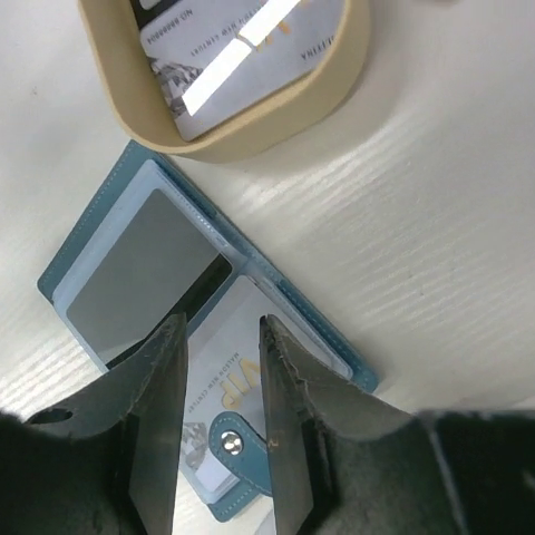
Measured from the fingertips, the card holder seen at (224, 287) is 2.4 in away.
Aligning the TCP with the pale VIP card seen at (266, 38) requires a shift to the right.
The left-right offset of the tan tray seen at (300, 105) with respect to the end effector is 1.1 in right.
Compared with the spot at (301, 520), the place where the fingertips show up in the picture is higher.
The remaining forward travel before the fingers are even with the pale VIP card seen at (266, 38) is 4.5 in.
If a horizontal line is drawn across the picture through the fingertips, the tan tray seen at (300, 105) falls above it.
